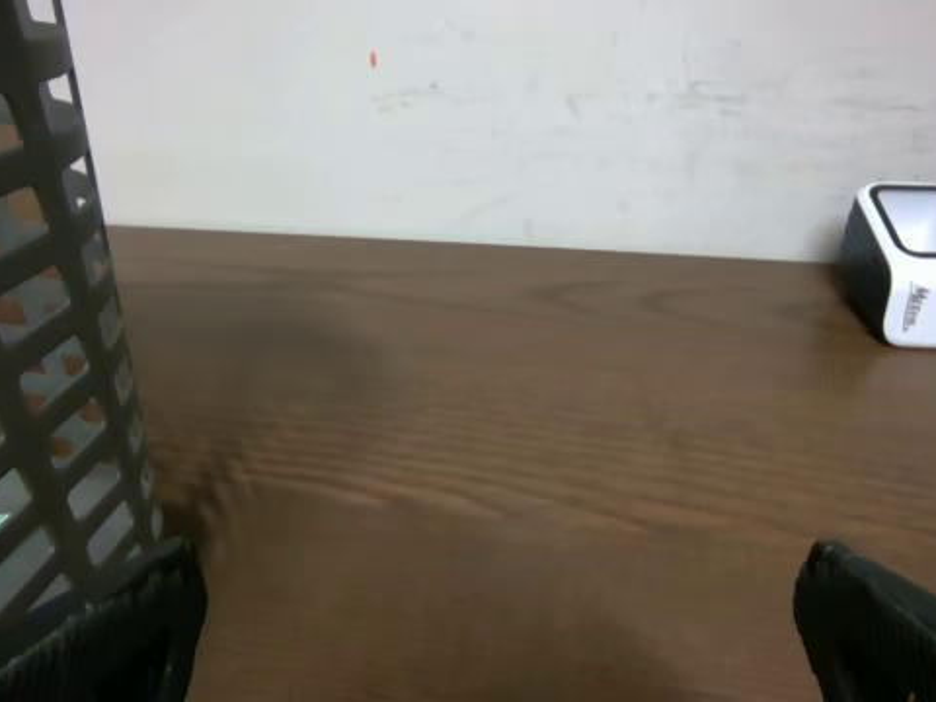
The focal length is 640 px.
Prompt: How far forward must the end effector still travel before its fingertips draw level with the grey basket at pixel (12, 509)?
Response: Around 6.9 cm.

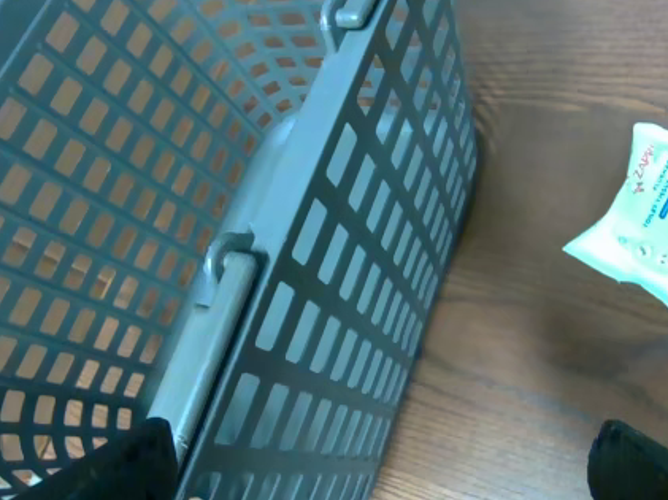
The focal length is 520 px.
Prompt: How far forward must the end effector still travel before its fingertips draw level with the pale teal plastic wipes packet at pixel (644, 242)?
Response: Around 26.4 cm.

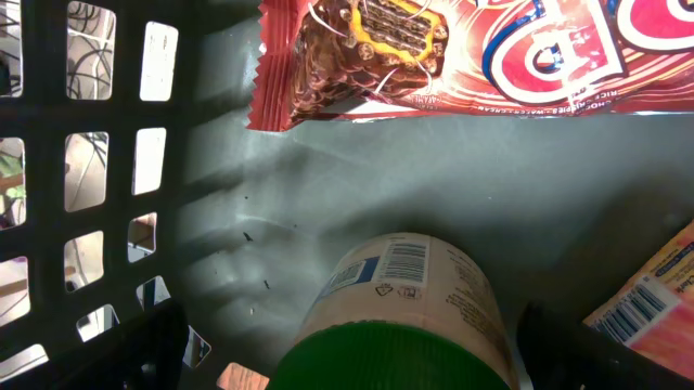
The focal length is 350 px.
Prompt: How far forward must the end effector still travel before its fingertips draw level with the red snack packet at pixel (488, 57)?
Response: Around 3.7 cm.

